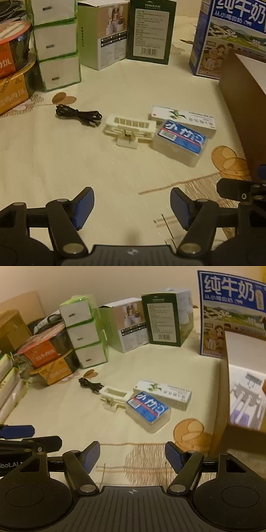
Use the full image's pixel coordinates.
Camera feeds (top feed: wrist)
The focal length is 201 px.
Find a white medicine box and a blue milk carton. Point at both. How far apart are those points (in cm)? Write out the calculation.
White medicine box: at (183, 118), depth ~ 36.3 cm
Blue milk carton: at (237, 28), depth ~ 41.4 cm
Difference in the image plane ~ 31.5 cm
Depth difference = 41.4 - 36.3 = 5.1 cm
Total distance = sqrt(difference in the image plane**2 + depth difference**2) = sqrt(31.5**2 + 5.1**2) = 31.9 cm
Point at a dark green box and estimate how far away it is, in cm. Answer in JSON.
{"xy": [151, 39], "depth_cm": 52.2}
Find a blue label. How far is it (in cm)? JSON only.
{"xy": [180, 142], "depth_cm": 31.4}
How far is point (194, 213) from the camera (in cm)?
9.6
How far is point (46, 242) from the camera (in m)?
0.22
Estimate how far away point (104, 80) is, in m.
0.49
